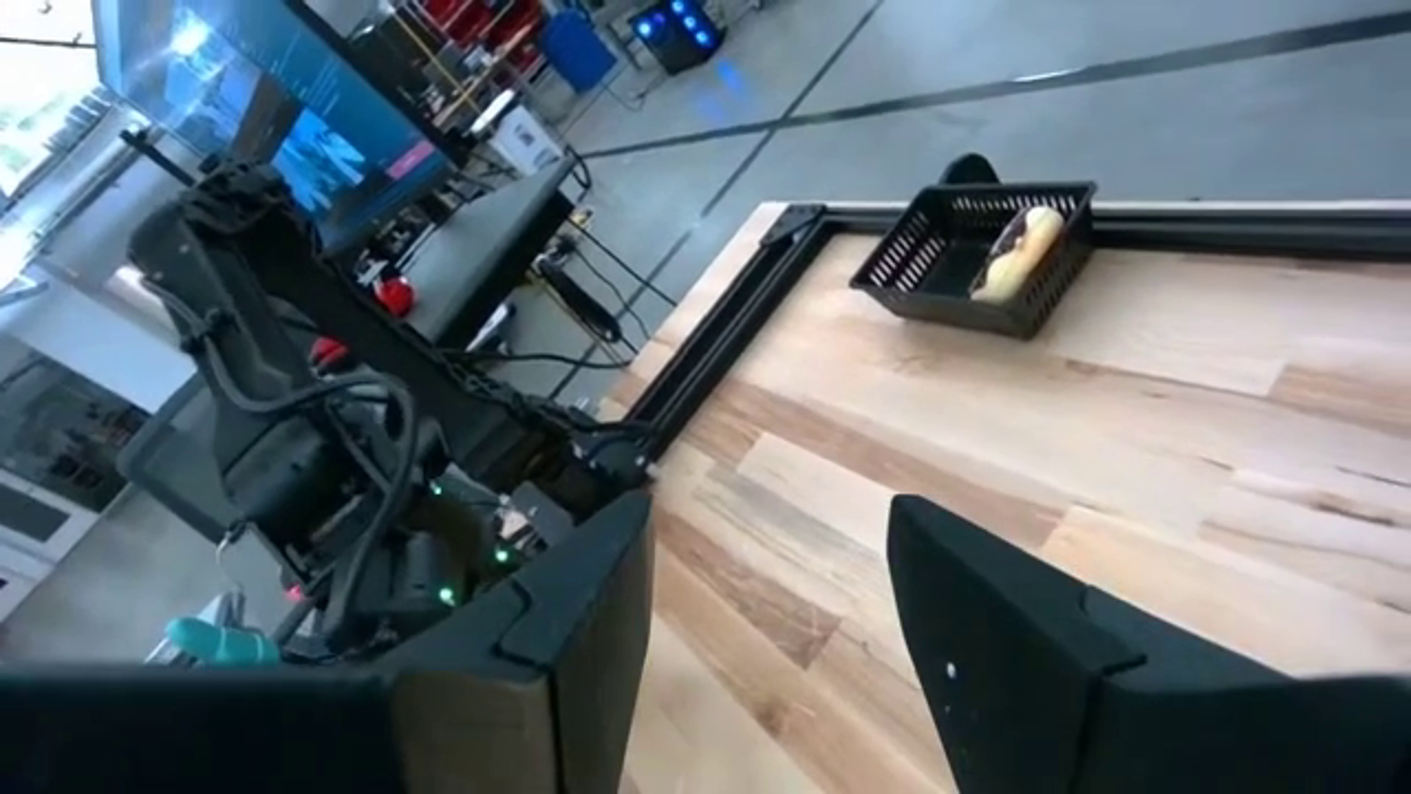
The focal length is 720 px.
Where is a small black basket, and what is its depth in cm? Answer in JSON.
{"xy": [922, 265], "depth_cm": 60.7}
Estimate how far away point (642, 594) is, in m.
0.09
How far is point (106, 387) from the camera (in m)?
4.25
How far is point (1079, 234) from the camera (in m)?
0.49
